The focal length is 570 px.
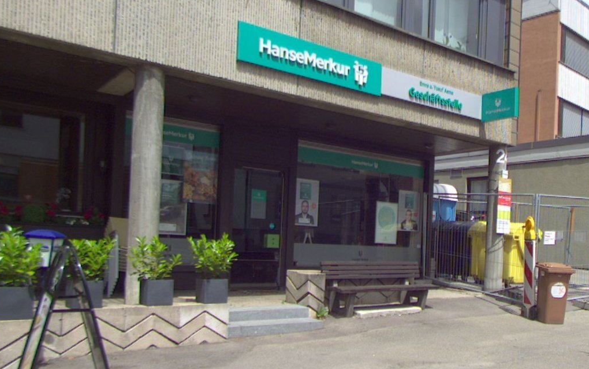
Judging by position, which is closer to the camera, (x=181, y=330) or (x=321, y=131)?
(x=181, y=330)

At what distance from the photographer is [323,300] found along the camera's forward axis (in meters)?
8.54

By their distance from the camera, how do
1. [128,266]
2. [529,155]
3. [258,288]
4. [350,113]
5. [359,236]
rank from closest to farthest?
[128,266] < [350,113] < [258,288] < [359,236] < [529,155]

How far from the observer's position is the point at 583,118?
24.6 meters

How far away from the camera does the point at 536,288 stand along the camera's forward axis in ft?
28.8

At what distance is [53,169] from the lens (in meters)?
11.5

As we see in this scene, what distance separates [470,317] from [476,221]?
14.3 ft

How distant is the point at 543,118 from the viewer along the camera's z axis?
23363 mm

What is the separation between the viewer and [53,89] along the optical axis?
874cm

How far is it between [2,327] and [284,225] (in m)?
6.02

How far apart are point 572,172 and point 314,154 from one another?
1183 cm

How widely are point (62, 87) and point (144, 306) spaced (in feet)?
13.2

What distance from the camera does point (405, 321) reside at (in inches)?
315

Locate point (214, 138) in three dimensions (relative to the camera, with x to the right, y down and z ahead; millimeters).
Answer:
(-1342, -739, 10222)

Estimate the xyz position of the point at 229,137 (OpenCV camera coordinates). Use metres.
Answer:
(-1.08, -0.76, 10.17)

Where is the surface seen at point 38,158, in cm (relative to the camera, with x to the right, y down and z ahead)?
(-553, -51, 1345)

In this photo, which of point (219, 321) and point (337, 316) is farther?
point (337, 316)

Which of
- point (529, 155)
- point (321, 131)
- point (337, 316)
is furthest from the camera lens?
point (529, 155)

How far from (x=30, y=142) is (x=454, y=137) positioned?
357 inches

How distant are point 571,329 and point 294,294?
13.4 feet

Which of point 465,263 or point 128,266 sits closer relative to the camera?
point 128,266

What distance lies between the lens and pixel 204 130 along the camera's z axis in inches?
398

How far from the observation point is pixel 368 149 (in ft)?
39.2
